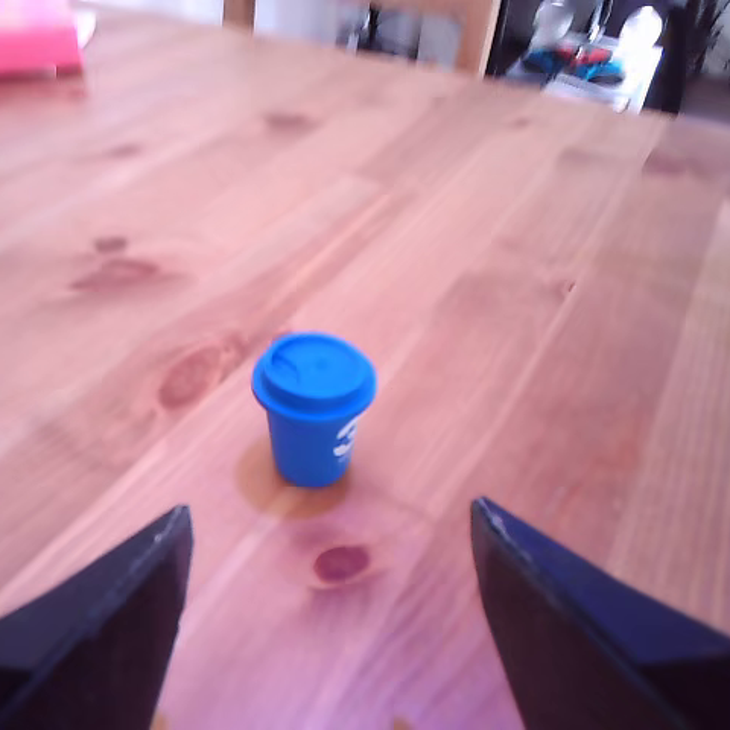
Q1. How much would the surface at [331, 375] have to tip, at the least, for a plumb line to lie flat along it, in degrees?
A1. 88 deg.

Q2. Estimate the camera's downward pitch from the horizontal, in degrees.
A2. 40 deg.

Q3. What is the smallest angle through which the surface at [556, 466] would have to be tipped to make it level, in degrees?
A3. 0 deg.

